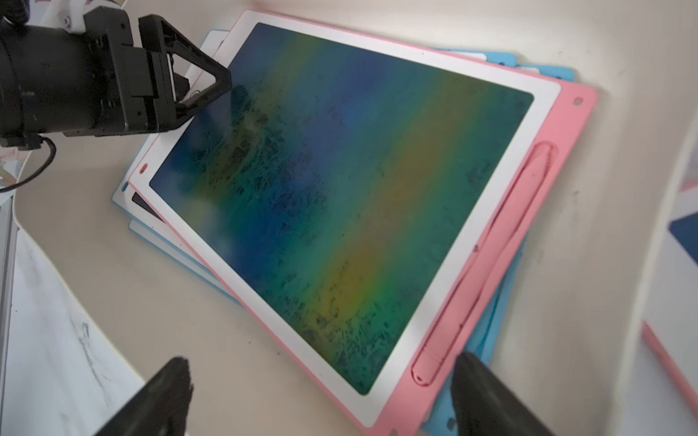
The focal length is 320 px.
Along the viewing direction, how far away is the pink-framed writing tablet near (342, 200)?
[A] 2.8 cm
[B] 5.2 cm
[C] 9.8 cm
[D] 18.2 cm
D

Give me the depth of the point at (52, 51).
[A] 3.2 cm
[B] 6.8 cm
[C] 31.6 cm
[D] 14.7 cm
D

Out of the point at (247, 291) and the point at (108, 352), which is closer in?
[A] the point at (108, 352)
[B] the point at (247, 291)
B

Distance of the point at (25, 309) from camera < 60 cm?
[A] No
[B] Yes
B

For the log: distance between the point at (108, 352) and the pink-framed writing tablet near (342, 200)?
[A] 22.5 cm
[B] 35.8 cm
A

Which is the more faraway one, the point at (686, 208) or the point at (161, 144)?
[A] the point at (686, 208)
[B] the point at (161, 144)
B

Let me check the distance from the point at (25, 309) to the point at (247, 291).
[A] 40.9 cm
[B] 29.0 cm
B

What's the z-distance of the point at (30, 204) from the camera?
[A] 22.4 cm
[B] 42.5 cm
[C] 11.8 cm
A

